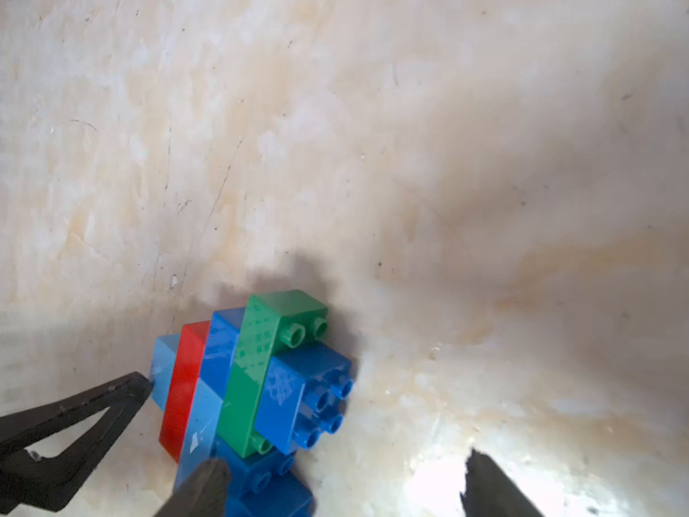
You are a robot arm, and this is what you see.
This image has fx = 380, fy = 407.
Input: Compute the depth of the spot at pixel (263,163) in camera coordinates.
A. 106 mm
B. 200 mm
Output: B
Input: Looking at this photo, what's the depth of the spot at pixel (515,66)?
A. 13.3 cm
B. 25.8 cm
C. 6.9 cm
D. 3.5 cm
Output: A
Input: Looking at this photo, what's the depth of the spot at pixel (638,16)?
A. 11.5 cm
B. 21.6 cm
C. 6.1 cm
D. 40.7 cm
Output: A
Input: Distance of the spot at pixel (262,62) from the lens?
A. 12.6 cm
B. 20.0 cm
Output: B
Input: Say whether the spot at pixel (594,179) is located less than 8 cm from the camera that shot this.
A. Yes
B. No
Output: B
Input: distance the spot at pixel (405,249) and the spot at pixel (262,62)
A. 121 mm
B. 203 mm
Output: A
